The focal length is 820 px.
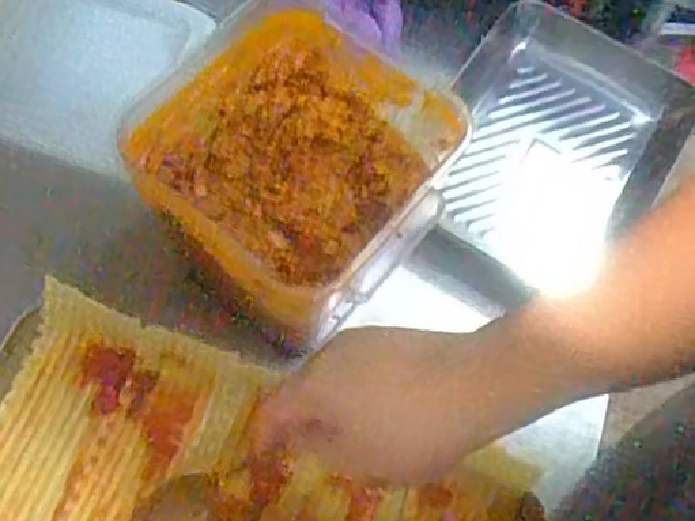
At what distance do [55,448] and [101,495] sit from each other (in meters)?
0.047

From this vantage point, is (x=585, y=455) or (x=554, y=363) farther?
(x=585, y=455)

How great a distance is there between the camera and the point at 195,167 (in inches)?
21.54

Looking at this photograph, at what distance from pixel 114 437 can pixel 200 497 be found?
81mm

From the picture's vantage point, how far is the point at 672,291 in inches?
14.89

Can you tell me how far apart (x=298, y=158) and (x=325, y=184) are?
0.026 meters

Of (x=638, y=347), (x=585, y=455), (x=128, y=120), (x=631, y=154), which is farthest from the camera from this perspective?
(x=631, y=154)

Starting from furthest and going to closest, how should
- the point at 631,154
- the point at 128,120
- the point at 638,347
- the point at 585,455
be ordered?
the point at 631,154 → the point at 585,455 → the point at 128,120 → the point at 638,347

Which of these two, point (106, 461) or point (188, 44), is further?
point (188, 44)

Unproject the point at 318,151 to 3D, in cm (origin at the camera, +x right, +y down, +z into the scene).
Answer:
(-1.9, -7.4, 55.2)

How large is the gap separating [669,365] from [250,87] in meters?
0.317

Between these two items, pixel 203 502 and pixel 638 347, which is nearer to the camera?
pixel 638 347

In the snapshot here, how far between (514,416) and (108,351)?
0.314 m

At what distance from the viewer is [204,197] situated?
0.550 meters

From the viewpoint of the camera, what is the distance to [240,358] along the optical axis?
0.594 metres

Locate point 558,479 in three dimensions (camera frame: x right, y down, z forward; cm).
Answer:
(15.3, 15.8, 60.0)

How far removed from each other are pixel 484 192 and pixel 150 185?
0.285m

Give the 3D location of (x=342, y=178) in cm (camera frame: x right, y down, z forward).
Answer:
(-0.4, -5.6, 56.2)

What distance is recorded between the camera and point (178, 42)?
71.5 centimetres

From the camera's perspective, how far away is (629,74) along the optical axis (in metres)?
0.723

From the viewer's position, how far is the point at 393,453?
430 millimetres

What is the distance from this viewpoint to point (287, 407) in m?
0.453

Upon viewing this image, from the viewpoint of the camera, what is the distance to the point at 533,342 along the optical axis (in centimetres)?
41.8
